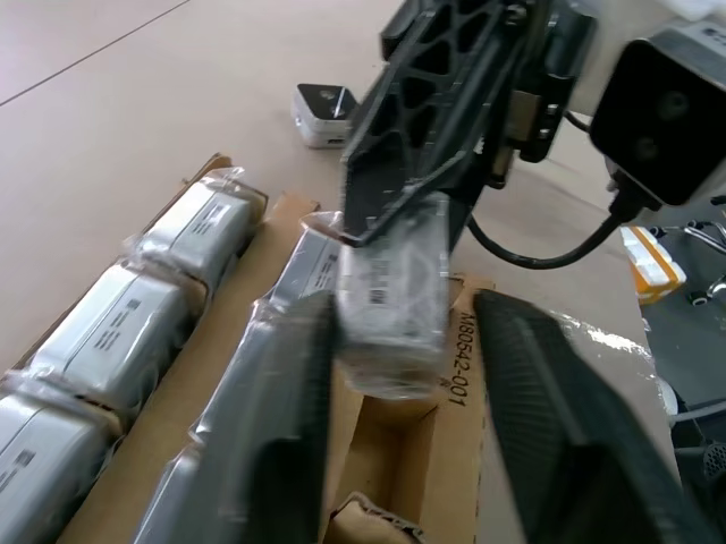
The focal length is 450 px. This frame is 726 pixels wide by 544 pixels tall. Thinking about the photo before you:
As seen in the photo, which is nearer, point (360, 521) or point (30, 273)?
point (360, 521)

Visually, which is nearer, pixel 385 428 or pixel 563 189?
pixel 385 428

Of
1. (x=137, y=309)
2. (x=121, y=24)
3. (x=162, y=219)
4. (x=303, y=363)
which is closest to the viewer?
(x=303, y=363)

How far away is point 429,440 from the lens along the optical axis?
150mm

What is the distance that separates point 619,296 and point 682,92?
0.657ft

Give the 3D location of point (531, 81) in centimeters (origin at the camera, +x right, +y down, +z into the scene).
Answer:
(4.6, -5.3, 12.0)

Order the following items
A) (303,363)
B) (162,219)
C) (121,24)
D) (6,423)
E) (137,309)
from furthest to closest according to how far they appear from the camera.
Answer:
(121,24)
(162,219)
(137,309)
(6,423)
(303,363)

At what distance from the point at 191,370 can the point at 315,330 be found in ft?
0.222

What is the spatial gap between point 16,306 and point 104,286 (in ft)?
0.186

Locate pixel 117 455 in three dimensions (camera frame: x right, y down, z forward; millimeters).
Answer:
(-67, 49, 119)

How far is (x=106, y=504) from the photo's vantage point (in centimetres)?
11.1

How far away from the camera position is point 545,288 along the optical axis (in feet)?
0.879

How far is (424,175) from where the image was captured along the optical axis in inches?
3.58

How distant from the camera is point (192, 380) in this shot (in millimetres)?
136

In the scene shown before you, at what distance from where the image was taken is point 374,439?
169 mm

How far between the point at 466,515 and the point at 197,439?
0.082 meters

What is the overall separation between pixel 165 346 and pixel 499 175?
0.402 feet

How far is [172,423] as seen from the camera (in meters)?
0.127

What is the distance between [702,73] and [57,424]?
183 mm

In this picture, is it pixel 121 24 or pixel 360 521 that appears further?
pixel 121 24

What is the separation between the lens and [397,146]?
3.76 inches

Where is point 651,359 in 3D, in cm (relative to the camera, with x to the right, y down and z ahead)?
(17.0, 5.0, 26.0)

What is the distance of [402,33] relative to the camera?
0.366 ft
